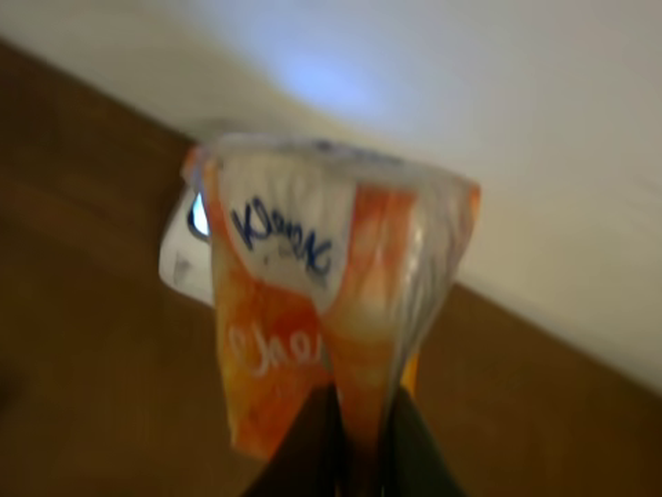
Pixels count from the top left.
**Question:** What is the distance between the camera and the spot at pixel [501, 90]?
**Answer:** 0.286 metres

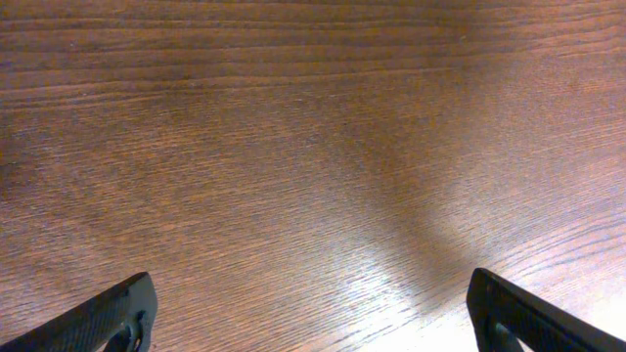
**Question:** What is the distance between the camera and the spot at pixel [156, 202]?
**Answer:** 0.137 metres

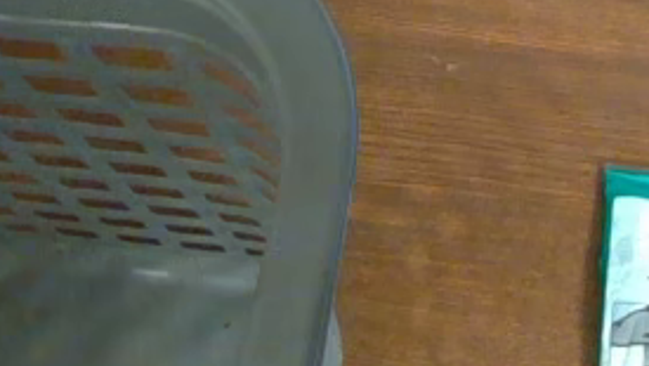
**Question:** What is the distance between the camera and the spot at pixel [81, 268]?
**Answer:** 0.486 metres

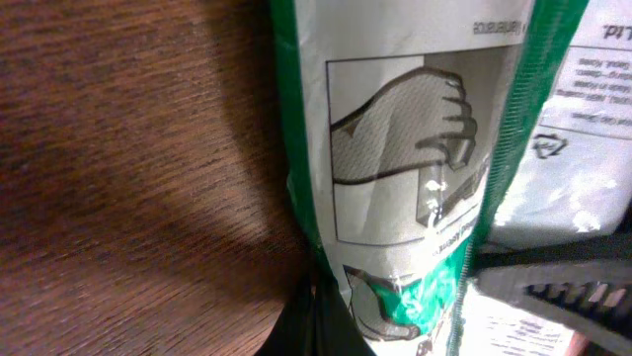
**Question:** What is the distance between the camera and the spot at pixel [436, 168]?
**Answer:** 0.077 metres

